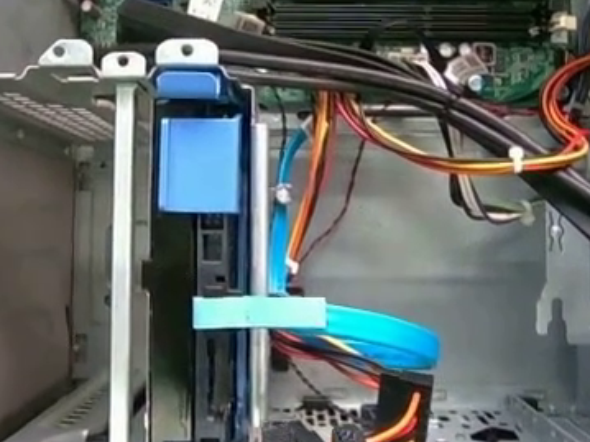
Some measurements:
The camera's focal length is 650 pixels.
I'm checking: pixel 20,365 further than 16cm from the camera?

yes

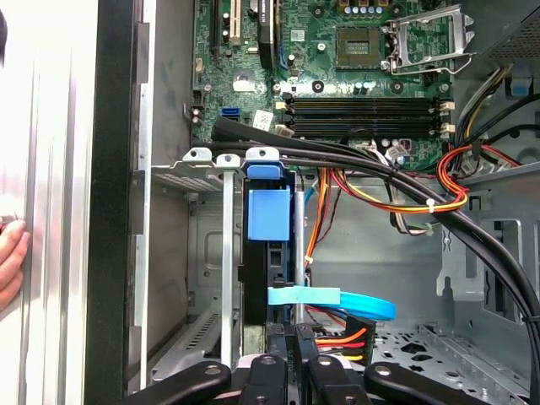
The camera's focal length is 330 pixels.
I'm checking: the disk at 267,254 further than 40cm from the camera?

no

